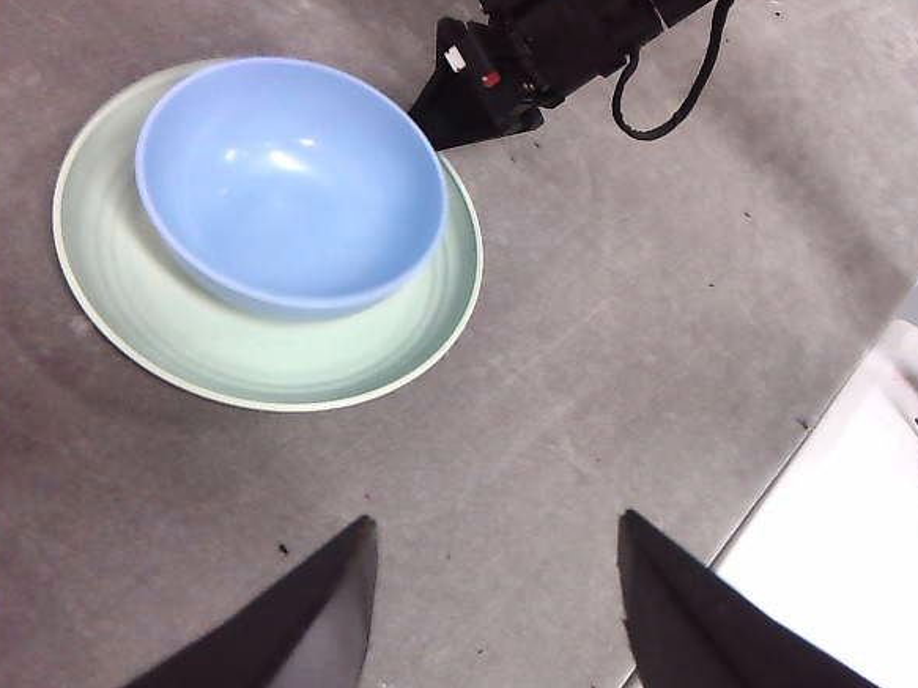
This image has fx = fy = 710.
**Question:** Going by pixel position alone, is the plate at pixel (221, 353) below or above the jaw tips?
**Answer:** above

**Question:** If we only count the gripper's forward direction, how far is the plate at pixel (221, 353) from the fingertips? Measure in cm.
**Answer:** 20.7 cm

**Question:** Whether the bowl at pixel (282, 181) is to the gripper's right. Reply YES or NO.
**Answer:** NO

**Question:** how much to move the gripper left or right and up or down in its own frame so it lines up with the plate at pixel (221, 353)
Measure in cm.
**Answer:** left by 13.0 cm / down by 4.1 cm

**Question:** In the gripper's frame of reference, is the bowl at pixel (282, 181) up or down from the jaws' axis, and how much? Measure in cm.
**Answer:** up by 2.8 cm

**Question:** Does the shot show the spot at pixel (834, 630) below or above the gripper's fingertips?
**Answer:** below

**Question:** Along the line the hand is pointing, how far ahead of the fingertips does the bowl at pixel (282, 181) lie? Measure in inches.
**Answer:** 11.3 in

